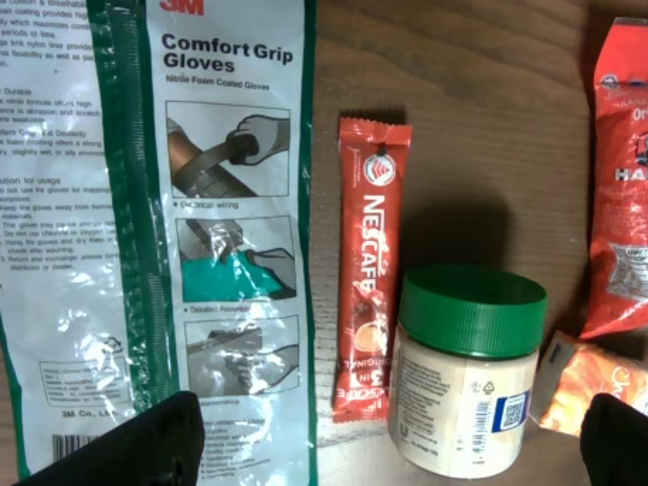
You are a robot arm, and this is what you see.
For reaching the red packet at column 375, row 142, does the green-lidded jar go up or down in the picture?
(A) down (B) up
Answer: (B) up
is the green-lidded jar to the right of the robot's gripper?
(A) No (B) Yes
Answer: (B) Yes
